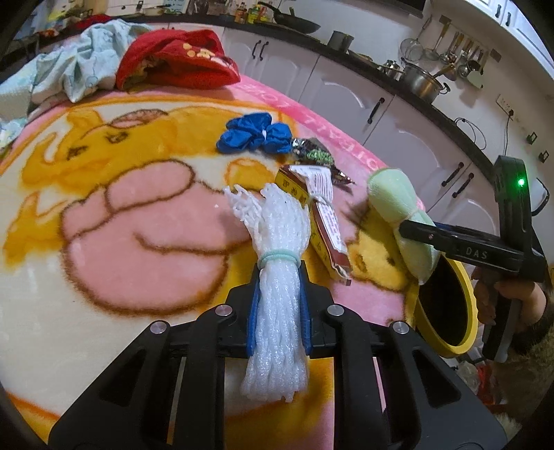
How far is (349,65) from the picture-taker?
2.221 ft

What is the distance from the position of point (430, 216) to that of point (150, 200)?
0.917 meters

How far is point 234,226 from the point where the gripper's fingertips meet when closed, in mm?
56

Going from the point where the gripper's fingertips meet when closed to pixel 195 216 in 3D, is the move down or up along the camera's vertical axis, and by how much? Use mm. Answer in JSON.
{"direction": "up", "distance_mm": 37}

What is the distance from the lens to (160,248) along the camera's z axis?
0.428ft

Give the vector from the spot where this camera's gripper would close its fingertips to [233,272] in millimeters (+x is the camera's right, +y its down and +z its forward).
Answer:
(-29, 1, 10)

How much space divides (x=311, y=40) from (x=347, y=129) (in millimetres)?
476

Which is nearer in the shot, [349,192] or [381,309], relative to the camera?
[381,309]

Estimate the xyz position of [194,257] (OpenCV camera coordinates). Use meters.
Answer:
(-0.056, 0.025, 0.137)

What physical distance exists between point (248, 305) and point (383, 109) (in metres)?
0.875

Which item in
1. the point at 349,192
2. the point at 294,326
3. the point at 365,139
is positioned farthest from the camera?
the point at 365,139

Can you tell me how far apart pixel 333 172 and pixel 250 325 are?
8.32 inches

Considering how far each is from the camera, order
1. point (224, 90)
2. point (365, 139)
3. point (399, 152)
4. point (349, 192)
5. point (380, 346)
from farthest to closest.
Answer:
point (365, 139) > point (399, 152) > point (224, 90) > point (349, 192) > point (380, 346)

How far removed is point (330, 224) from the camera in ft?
0.531

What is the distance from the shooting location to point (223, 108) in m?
0.294

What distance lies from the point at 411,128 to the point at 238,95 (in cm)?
65.7

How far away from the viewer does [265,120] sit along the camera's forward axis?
237 millimetres

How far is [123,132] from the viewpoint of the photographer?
0.187m

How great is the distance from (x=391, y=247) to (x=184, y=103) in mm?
349

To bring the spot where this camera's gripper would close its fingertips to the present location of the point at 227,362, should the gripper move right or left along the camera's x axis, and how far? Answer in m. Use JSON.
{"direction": "left", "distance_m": 0.028}

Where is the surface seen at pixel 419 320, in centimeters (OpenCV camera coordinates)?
(14.5, 10.2, 16.4)

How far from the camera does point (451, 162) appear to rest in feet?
1.866

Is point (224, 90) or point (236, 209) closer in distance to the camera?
point (236, 209)

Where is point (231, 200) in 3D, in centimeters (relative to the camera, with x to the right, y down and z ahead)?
(-3.2, -1.4, 14.8)

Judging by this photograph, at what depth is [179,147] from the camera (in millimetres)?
202

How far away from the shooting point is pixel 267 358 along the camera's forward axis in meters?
0.071

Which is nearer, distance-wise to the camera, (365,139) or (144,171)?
(144,171)
